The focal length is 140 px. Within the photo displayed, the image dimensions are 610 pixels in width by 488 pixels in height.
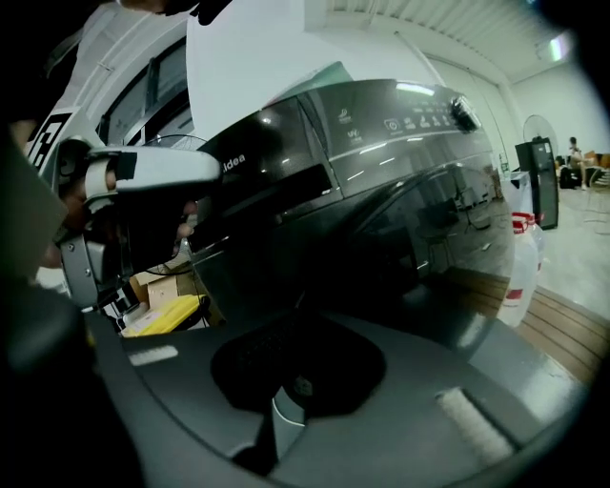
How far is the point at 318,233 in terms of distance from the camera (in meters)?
0.145

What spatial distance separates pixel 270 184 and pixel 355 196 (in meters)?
0.087

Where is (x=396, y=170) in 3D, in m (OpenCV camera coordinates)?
(0.099, -0.075, 0.131)

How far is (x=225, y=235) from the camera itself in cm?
15.0

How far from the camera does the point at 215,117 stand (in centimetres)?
74.4

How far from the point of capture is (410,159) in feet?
0.422

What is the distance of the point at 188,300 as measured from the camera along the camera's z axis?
55.2cm

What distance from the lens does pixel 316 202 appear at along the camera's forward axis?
14.1cm

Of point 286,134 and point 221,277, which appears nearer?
point 286,134

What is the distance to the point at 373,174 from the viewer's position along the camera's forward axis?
5.26 inches

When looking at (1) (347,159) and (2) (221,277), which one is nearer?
(1) (347,159)

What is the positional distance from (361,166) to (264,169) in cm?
10.0

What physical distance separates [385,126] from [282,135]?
0.115 metres

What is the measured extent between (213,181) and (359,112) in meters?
0.163

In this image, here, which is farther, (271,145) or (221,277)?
(221,277)

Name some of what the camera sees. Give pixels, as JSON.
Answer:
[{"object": "white bottle", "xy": [520, 262]}]

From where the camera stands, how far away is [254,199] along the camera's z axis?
143 mm

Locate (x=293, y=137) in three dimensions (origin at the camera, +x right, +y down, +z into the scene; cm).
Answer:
(-1.3, -10.6, 13.1)
